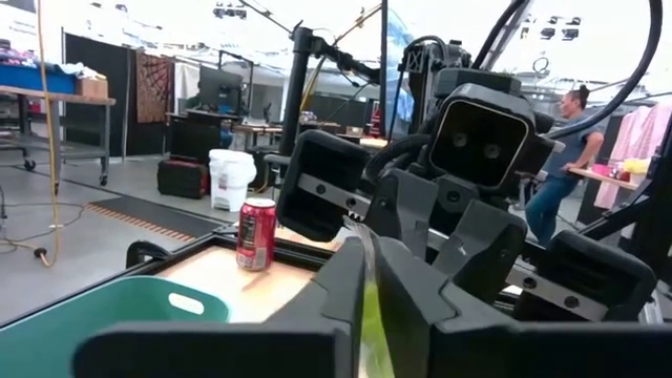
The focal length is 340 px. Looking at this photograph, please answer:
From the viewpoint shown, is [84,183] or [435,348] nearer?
[435,348]

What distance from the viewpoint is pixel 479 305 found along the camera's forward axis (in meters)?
0.064

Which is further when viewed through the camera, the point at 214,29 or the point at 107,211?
the point at 214,29

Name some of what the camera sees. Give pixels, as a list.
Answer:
- wrapper (368, 284)

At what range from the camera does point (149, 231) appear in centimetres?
297.9

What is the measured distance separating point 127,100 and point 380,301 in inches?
227.30

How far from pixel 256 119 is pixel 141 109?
1.697 m

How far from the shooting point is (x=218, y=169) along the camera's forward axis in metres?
3.783

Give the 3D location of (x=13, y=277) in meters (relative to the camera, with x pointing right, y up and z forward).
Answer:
(-1.945, -0.511, 2.011)

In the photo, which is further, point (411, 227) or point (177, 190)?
point (177, 190)

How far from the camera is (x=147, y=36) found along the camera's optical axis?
5237 millimetres

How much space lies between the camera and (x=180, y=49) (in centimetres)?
531.3

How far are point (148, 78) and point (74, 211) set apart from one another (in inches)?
105.86

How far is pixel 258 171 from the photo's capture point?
4248mm

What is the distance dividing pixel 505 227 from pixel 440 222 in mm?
36

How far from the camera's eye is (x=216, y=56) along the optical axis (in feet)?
17.432

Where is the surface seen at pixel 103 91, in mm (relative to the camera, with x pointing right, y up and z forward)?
(-2632, 1120, 3761)

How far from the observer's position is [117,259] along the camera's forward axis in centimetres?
239.6
